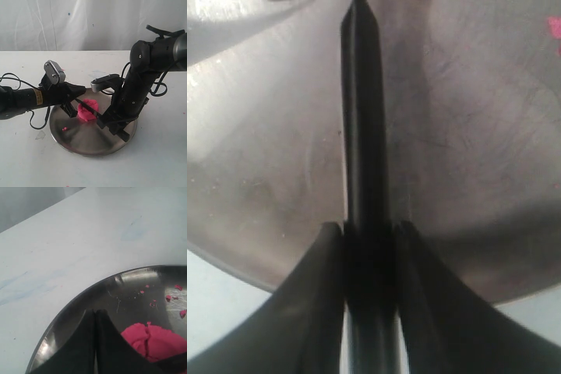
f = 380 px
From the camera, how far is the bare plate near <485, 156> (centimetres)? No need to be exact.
Close to 13 cm.
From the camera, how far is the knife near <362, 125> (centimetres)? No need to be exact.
Close to 12 cm.
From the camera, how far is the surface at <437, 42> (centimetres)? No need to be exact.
Close to 13 cm.
